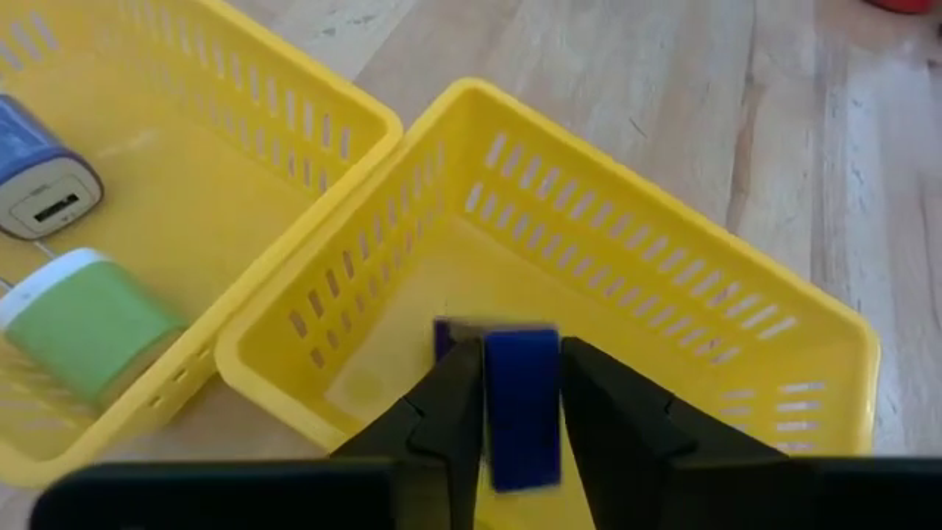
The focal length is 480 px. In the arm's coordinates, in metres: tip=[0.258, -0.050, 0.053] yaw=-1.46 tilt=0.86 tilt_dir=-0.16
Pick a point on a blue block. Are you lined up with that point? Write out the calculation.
Blue block: pixel (521, 352)
Spot straight below the gripper: (519, 353)
Gap right in the picture: about -0.006 m
Gap up in the picture: about -0.004 m
Picture right, in the arm's axes = (cos(yaw), sin(yaw)) = (cos(-1.46), sin(-1.46)) = (0.111, -0.994)
Picture up, in the arm's axes = (-sin(yaw), cos(yaw)) = (0.994, 0.111)
Move = gap right * picture right + gap up * picture up = -0.006 * (0.111, -0.994) + (-0.004) * (0.994, 0.111) = (-0.005, 0.006) m
New position = tip + move = (0.258, -0.050) + (-0.005, 0.006) = (0.253, -0.044) m
Length of the move = sqrt((-0.005)^2 + 0.006^2) = 0.008 m
Lined up (within 0.02 m)? 0.008 < 0.02, so yes
